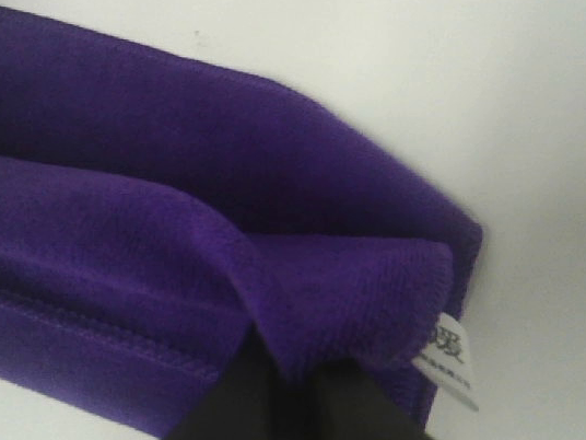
Of pixel [15, 429] and pixel [284, 199], which has the smaller depth?
Answer: pixel [284, 199]
Measure how far pixel [468, 54] and pixel [364, 61] are from each other. Measure in inches.
Answer: about 1.4 in
What distance is pixel [468, 54] from the camera at, in inches?
Answer: about 7.6 in
is pixel [364, 61] further away than 10 in from cam
Answer: no
Report the point-to-point distance between pixel [230, 145] and pixel [284, 199]. Measure in inches.
Answer: about 1.1 in
depth from camera for pixel [499, 51]
Measure in inches.
Answer: about 7.5 in
I need to know if pixel [230, 145] is closer than 20 in to the camera.
Answer: yes
